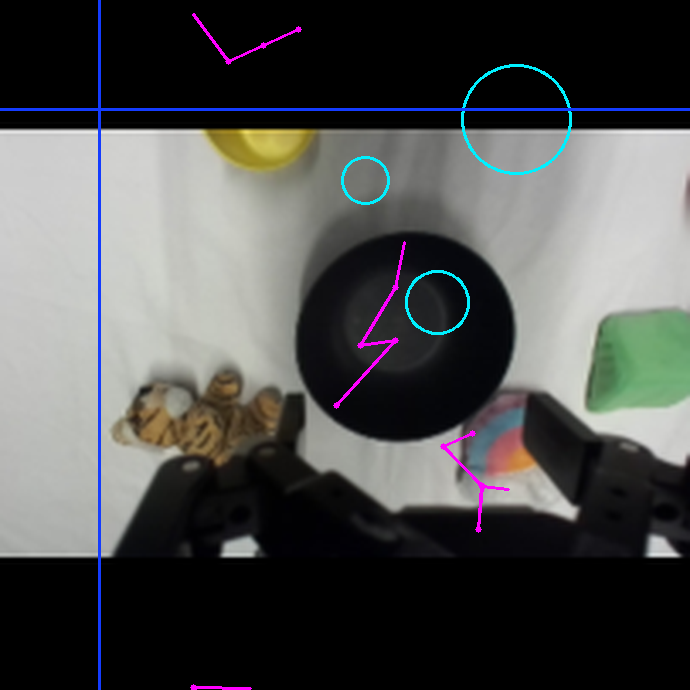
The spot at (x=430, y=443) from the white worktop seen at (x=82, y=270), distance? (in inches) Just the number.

14.7

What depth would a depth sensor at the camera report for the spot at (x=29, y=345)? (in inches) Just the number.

15.5

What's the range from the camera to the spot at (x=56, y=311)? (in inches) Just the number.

15.1

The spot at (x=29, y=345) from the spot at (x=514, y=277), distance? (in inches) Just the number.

18.2

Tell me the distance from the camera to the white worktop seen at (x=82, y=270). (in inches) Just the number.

14.6

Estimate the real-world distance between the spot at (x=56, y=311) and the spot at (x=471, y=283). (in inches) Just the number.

14.8

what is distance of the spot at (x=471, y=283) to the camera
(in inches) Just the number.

13.6

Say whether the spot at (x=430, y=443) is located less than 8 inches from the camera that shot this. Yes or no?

No

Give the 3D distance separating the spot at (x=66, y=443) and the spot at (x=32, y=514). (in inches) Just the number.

4.3

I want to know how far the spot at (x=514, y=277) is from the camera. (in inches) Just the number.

14.9

